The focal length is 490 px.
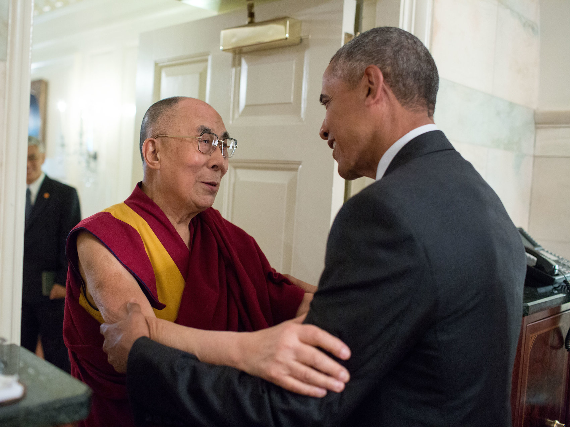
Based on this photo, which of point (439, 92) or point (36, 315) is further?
point (36, 315)

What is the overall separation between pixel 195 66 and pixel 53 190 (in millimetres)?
1256

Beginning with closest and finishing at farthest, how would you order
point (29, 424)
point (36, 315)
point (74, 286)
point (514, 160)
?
point (29, 424)
point (74, 286)
point (514, 160)
point (36, 315)

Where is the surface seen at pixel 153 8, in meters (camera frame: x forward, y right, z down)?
(3.84, -1.02, -1.59)

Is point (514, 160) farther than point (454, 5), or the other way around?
point (514, 160)

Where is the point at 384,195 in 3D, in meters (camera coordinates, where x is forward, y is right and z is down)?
(0.88, 0.18, -0.03)

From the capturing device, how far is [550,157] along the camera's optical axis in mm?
2705

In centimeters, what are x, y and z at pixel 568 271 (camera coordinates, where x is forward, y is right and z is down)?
(203, 116, 24)

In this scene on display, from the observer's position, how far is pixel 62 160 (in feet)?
15.5

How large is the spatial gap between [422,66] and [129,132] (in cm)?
334

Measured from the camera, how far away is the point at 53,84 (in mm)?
4824

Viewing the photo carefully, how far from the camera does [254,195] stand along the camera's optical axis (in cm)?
234

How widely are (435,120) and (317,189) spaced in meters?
0.56

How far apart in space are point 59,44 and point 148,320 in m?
4.51

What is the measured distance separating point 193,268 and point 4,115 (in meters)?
0.64

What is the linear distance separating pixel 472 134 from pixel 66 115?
12.5ft

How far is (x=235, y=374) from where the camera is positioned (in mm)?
940

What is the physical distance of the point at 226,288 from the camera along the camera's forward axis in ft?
5.09

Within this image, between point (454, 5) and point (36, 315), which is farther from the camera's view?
point (36, 315)

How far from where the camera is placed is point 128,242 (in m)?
1.37

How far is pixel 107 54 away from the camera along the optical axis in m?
4.30

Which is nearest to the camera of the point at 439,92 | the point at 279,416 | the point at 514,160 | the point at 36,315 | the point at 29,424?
the point at 29,424

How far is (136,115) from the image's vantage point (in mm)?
2748
